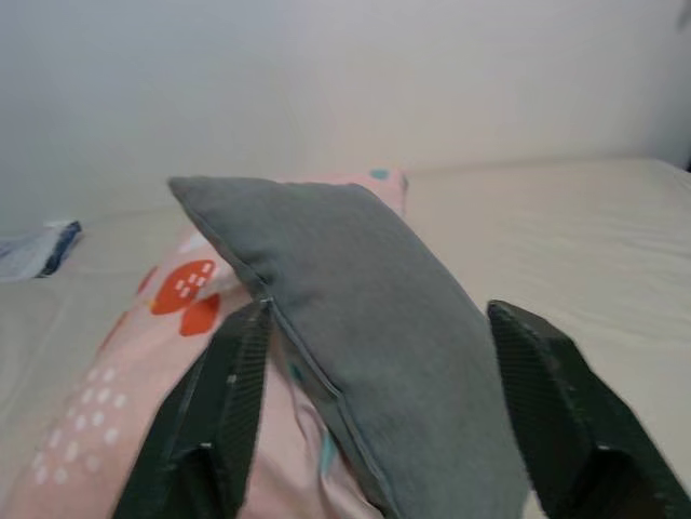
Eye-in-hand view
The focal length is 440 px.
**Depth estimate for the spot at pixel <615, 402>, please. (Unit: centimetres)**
Somewhere near 7 cm.

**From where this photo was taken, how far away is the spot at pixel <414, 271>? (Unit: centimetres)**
40 cm from the camera.

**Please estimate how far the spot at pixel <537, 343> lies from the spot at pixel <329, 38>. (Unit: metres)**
Estimated: 0.90 m.

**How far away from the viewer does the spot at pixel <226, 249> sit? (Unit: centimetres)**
Roughly 36 cm from the viewpoint.

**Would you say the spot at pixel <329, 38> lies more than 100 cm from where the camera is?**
No

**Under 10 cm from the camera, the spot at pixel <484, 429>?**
No

